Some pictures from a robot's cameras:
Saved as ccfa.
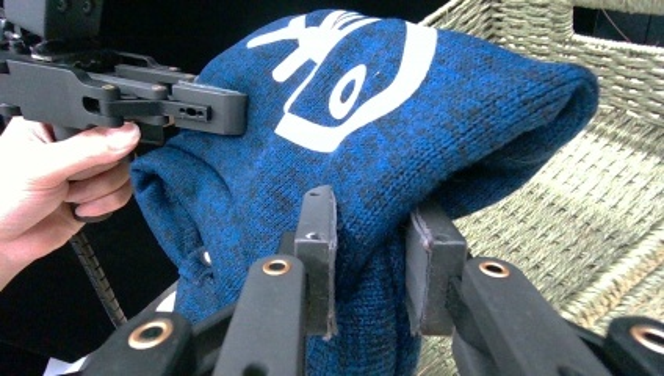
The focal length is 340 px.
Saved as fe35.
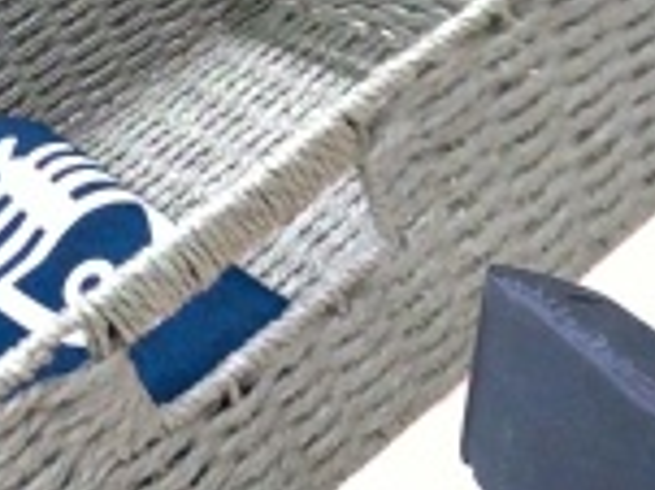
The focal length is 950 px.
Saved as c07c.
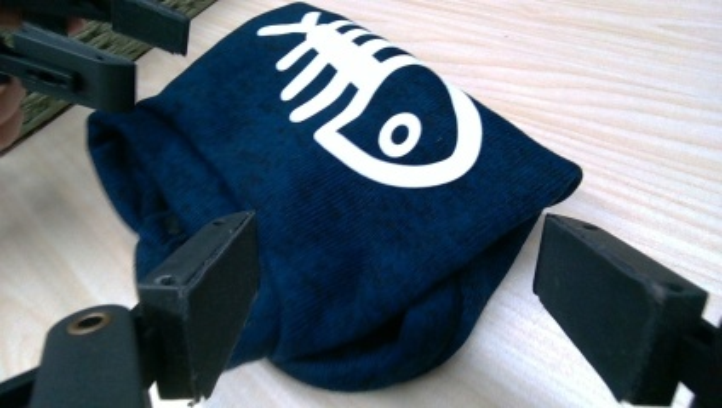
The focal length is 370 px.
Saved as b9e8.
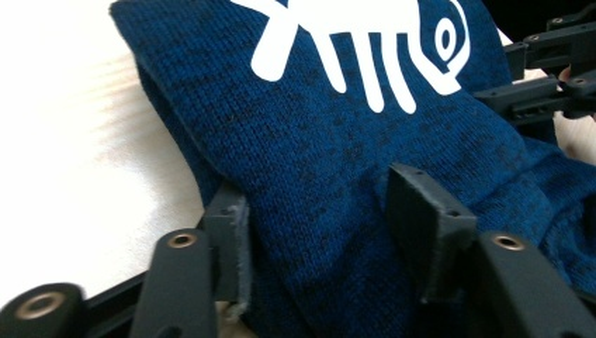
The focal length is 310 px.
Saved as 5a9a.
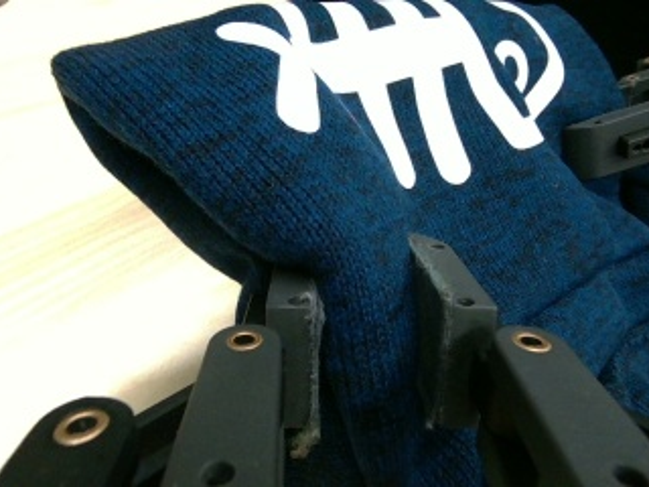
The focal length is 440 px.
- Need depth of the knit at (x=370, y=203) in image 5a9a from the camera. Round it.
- 9 cm
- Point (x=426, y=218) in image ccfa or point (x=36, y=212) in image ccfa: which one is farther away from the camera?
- point (x=36, y=212) in image ccfa
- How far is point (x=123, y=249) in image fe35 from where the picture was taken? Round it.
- 33 cm
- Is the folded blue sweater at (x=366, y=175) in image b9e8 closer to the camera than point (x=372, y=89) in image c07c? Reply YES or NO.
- YES
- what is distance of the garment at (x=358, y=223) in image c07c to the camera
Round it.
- 15 cm
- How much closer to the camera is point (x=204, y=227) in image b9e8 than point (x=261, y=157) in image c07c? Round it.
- 10 cm
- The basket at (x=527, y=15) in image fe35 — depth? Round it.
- 28 cm
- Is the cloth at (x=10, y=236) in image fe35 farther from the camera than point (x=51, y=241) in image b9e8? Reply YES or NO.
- YES
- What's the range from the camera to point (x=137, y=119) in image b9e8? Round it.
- 12 cm
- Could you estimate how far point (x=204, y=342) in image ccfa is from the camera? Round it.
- 6 cm
